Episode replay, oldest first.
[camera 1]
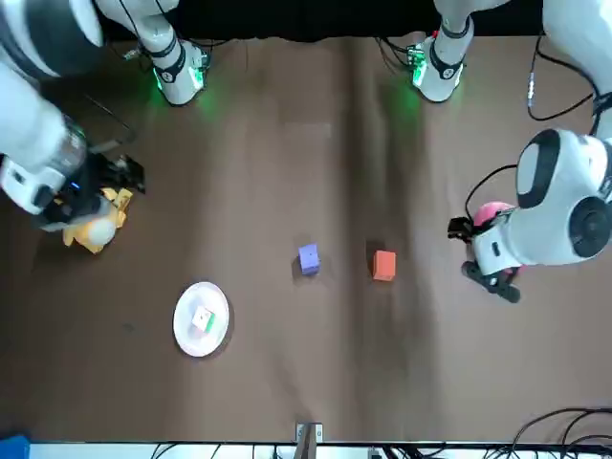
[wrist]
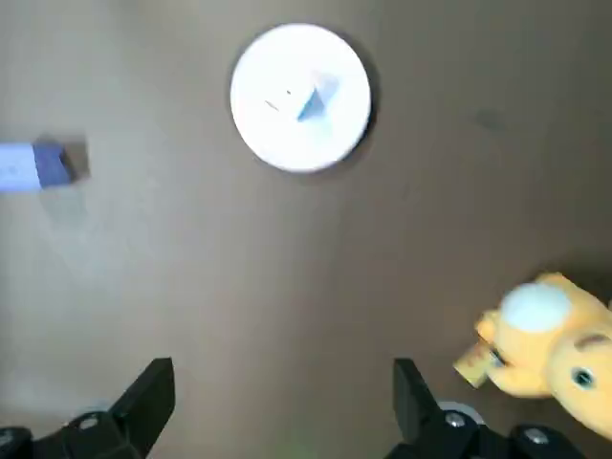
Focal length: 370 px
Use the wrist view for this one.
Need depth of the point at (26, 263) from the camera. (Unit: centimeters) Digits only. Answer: 57.8
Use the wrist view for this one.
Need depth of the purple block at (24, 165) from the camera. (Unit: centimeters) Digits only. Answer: 49.8
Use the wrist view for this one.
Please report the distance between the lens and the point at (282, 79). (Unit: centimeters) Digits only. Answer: 45.4
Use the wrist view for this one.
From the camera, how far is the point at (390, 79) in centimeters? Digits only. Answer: 49.3
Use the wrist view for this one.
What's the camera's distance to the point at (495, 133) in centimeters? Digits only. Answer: 50.2
